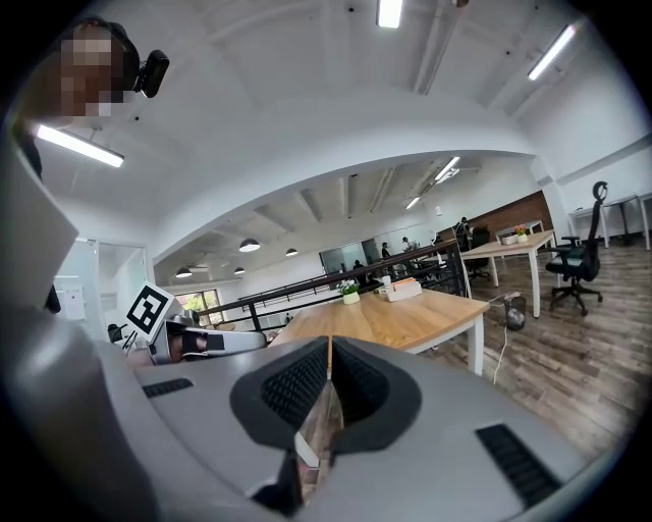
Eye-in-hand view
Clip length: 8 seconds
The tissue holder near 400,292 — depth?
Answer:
0.92 m.
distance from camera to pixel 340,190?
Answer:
5.33 m.
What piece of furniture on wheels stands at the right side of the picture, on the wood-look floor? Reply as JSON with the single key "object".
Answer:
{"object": "office chair"}
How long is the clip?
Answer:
8 seconds
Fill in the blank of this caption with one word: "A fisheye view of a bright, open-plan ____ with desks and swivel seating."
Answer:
Office
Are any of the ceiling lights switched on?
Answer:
Yes, several of the ceiling lights are glowing.
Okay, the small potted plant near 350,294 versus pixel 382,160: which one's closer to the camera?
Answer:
The small potted plant near 350,294.
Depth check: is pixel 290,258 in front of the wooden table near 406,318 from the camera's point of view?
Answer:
No.
